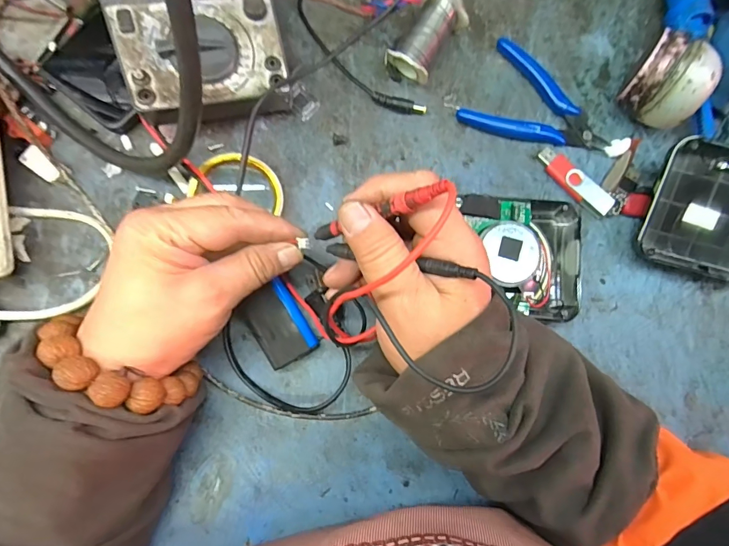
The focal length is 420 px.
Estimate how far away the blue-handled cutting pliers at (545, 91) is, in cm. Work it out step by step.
Edges: (456, 112), (609, 145)
Real span parallel to the image plane ≈ 13.1 cm
Span in pixels = √((609 − 456)² + (145 − 112)²) = 157 px
Depth = focal length × real span / span in pixels = 420 × 13.1 / 157 = 35.0 cm
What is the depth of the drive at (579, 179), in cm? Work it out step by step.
Edges: (539, 151), (612, 214)
Real span parallel to the image plane ≈ 8.0 cm
Span in pixels = √((612 − 539)² + (214 − 151)²) = 96 px
Depth = focal length × real span / span in pixels = 420 × 8.0 / 96 = 35.0 cm
